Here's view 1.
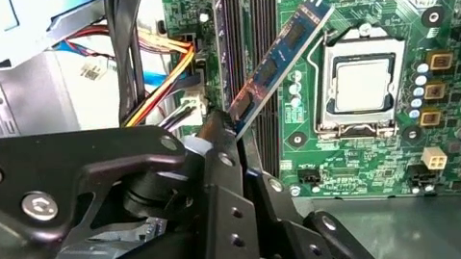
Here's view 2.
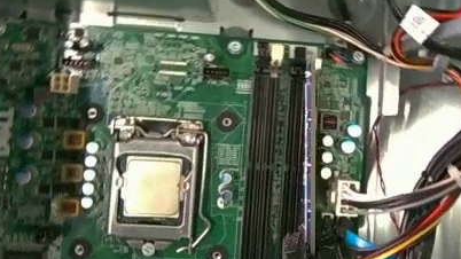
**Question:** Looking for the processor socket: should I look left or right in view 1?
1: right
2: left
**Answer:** 1

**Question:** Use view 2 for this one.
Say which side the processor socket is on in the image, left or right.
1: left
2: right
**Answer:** 1

